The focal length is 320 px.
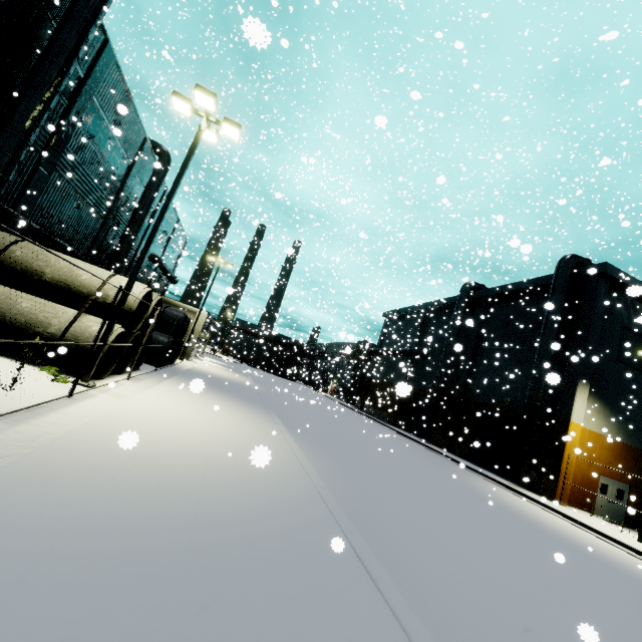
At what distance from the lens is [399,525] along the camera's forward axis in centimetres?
761

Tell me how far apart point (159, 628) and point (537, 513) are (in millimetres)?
18624

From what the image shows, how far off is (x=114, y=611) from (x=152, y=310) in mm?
14632

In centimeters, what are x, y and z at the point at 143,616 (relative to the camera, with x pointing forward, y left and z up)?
(269, 148, -248)

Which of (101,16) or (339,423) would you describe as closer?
(101,16)

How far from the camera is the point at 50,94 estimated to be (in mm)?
12516

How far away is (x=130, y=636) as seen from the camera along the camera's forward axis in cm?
249

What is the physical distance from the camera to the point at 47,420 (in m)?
6.38

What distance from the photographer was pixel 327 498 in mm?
6836

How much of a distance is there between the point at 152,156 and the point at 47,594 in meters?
30.8

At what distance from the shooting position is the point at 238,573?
11.9 ft

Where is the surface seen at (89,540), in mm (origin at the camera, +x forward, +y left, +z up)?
(3348, 2411, -2286)

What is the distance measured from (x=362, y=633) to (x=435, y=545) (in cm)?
473

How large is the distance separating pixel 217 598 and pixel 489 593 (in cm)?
531

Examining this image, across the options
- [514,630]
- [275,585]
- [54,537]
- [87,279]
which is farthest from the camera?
[87,279]

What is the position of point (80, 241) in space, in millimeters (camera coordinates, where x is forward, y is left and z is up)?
(21094, 15787, 5240)

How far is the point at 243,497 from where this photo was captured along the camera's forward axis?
18.2ft

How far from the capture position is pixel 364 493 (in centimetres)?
916

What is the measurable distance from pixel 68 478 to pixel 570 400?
25.3 metres

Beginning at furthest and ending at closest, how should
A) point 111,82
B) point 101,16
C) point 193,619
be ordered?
1. point 111,82
2. point 101,16
3. point 193,619

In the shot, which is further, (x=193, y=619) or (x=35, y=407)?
(x=35, y=407)

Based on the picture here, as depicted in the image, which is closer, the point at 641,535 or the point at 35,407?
the point at 35,407

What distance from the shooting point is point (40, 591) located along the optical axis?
2.61m
